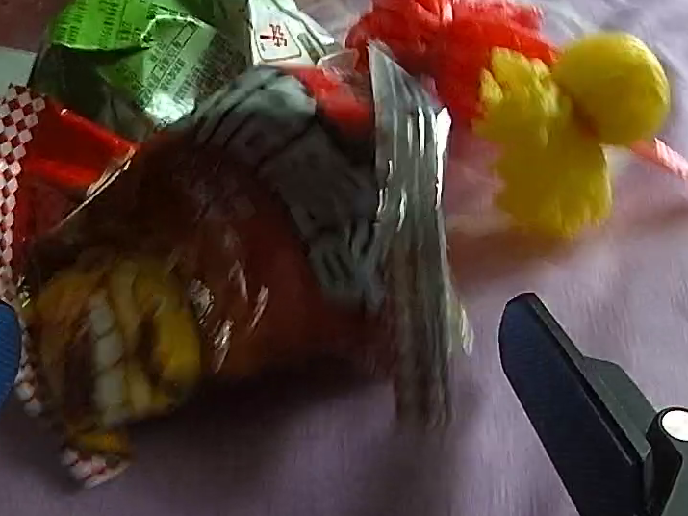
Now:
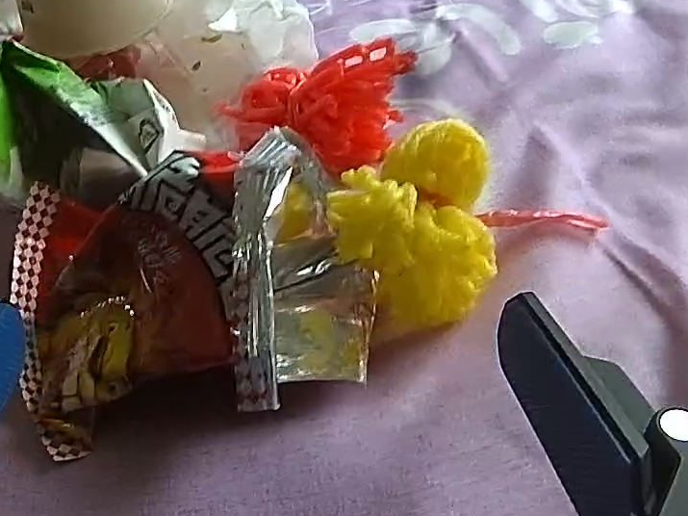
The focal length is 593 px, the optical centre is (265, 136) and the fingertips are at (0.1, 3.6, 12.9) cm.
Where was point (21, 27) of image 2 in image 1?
out of view
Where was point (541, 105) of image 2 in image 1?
[661, 30]
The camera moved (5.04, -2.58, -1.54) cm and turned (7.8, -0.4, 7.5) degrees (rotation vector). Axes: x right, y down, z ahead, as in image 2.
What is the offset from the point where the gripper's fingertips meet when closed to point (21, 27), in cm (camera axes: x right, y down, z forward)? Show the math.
In image 1: out of view, so can't triangulate
Depth by eye ≈ 29.1 cm
Right of the camera ≈ -12.9 cm
Down from the camera ≈ -5.7 cm
Offset = (right, down, depth) − fingertips = (-12.9, -5.7, 29.1) − (0.1, 3.6, 12.9) = (-13.0, -9.3, 16.2) cm
If I closed now, would that point be between the fingertips? no
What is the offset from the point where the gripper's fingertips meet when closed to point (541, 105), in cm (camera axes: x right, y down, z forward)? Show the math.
In image 1: (661, 30)
Lens distortion: too large to triangulate
Depth by eye ≈ 23.7 cm
Right of the camera ≈ 12.0 cm
Down from the camera ≈ -1.3 cm
Offset = (right, down, depth) − fingertips = (12.0, -1.3, 23.7) − (0.1, 3.6, 12.9) = (11.9, -4.9, 10.8) cm
If I closed now, would that point be between the fingertips? no
